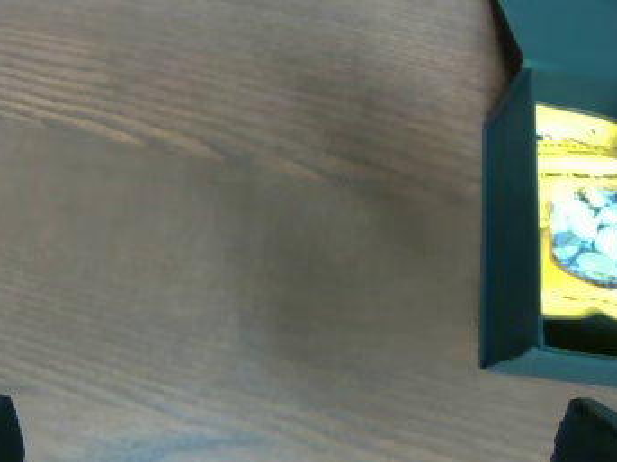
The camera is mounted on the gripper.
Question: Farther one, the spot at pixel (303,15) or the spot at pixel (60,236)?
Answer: spot at pixel (303,15)

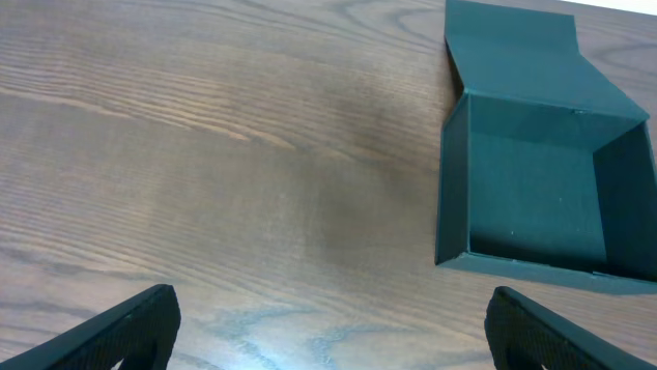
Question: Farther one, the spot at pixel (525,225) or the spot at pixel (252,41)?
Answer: spot at pixel (252,41)

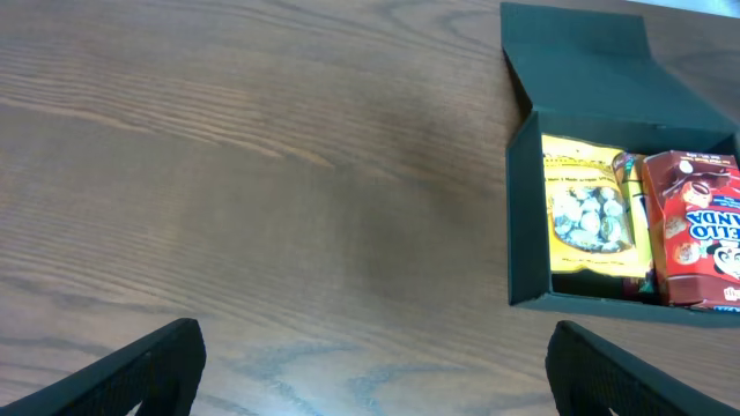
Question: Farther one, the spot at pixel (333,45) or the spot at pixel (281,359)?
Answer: spot at pixel (333,45)

